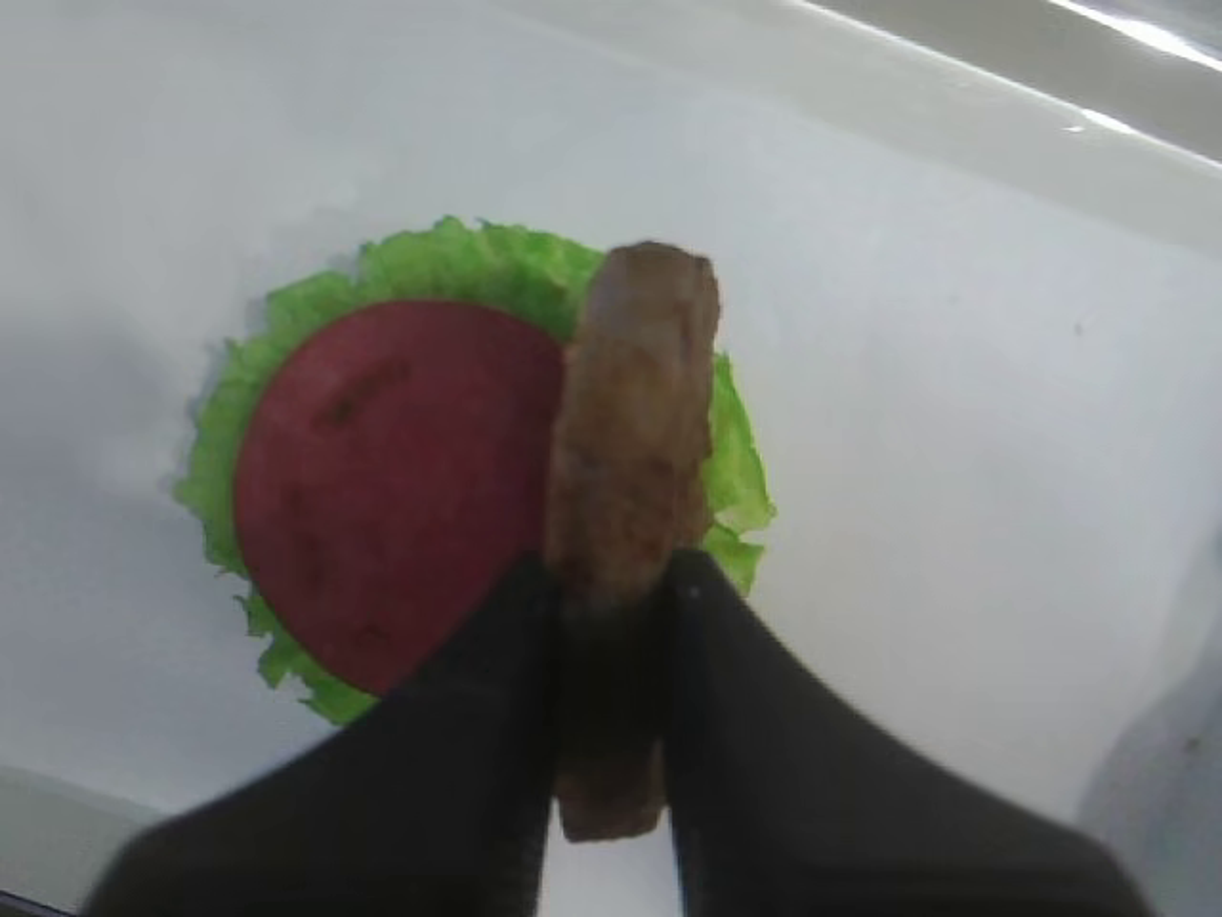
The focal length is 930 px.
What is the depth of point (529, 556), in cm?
11.6
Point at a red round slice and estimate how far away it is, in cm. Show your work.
Pixel: (388, 488)
Edges: (266, 597), (537, 330)
Span in the image = √((537 - 266)² + (597 - 330)²) = 380 px
True span ≈ 7.8 cm
Depth = focal length × true span / span in the image = 930 × 7.8 / 380 = 19.1 cm
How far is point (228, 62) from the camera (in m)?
0.206
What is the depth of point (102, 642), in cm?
21.9
